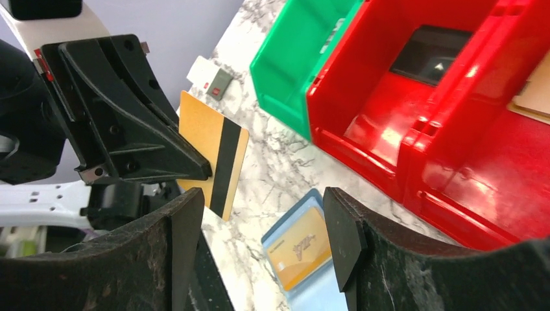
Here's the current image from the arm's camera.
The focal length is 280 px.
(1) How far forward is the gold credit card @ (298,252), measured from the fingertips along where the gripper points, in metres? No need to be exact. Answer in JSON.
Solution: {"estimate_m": 0.04}
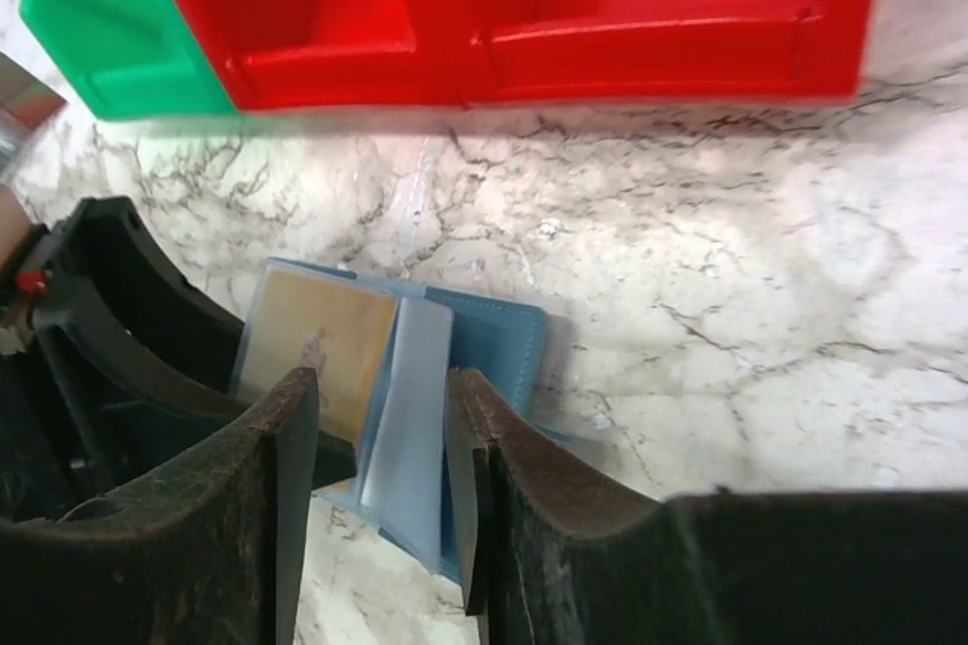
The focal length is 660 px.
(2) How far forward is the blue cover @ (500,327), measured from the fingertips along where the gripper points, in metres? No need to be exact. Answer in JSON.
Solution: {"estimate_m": 0.07}
